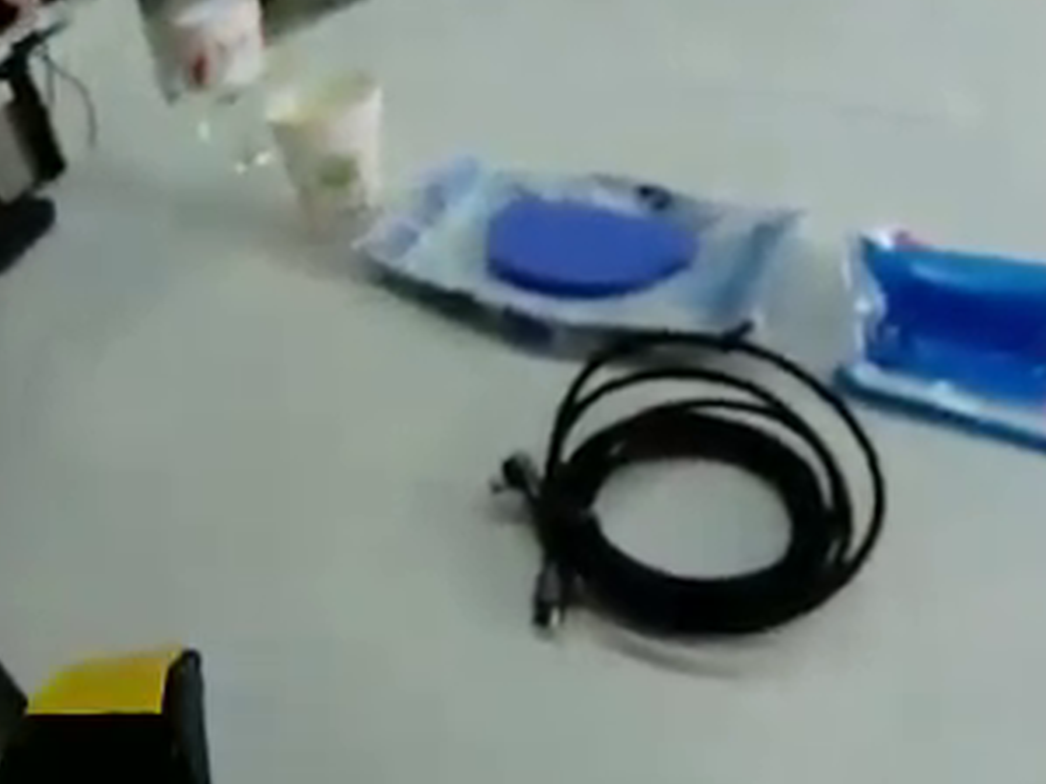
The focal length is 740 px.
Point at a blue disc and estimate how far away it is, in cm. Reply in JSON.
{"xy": [564, 246], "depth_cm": 36.2}
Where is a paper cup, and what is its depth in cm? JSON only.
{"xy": [323, 120], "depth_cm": 36.9}
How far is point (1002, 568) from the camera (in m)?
0.23
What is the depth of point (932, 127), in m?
0.48
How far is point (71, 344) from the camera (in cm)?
34.6
